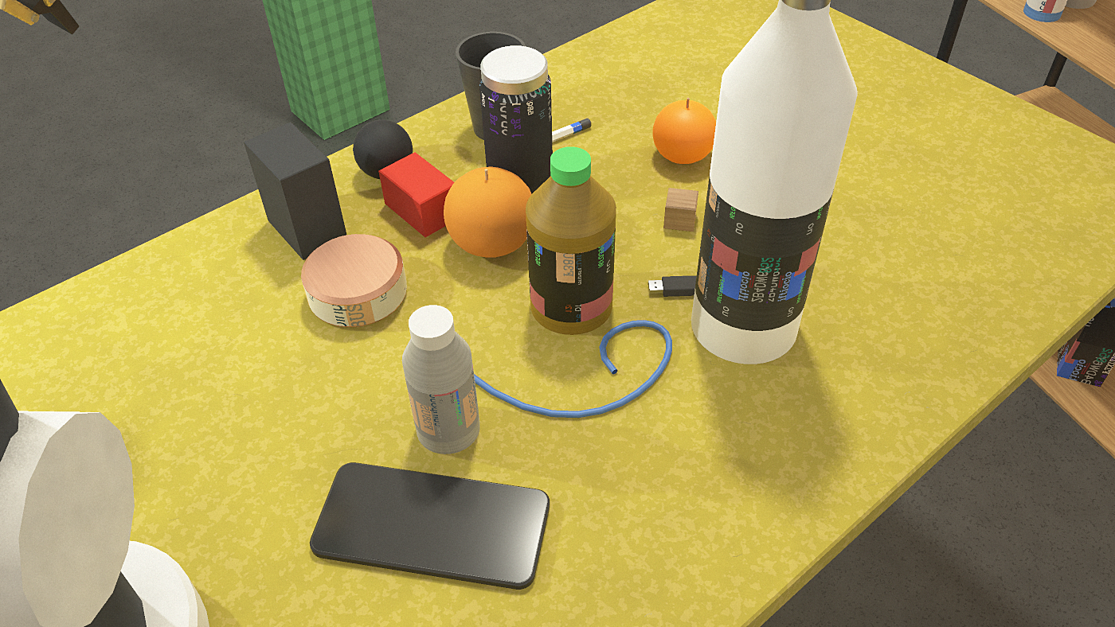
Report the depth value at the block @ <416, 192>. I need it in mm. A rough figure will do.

The depth is 861 mm.

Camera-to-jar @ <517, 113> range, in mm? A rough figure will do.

822 mm or so.

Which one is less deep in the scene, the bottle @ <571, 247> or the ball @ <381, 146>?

The bottle is nearer the lens.

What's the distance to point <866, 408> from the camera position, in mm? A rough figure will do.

742 mm or so.

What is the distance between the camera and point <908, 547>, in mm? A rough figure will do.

Approximately 1482 mm.

